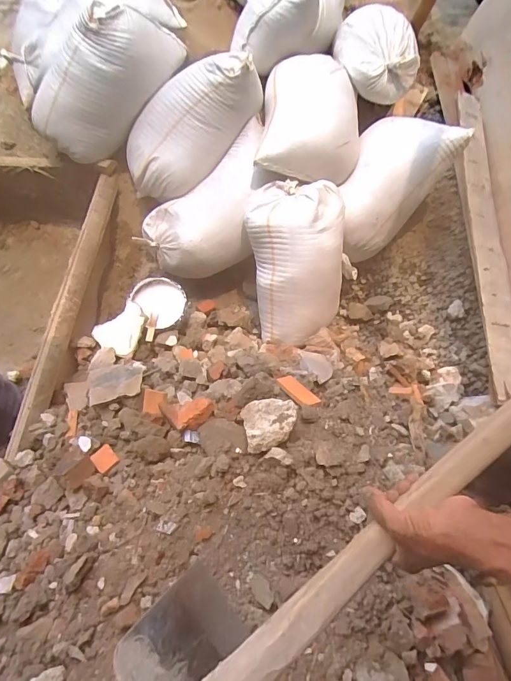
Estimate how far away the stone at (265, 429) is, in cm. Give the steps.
Endpoints: (239, 416), (297, 416)
Real size ≈ 12.1 cm
Apparent size = 297 - 239 = 58 px
Focal length ≈ 410 px
Depth = focal length · real size / apparent size = 410 · 12.1 / 58 = 85.5 cm
